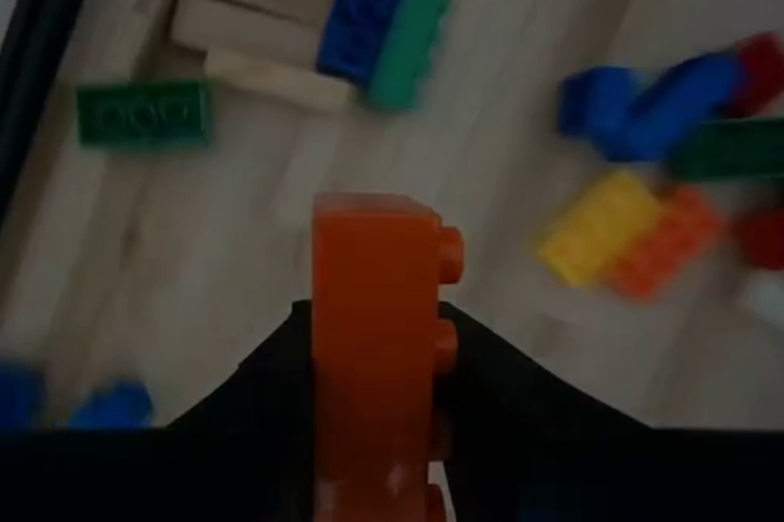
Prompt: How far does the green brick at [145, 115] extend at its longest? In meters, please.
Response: Approx. 0.067 m

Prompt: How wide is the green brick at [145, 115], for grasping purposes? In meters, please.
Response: Approx. 0.033 m

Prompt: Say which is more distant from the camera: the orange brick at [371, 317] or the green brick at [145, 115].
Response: The green brick

